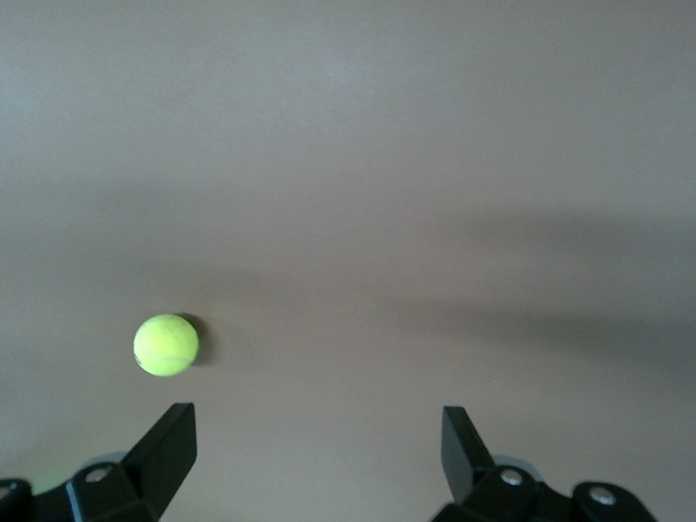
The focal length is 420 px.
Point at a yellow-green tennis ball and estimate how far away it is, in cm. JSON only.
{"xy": [165, 343], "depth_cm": 45.8}
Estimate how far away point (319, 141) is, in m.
0.40
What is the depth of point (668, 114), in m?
0.33
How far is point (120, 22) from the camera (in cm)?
41.3
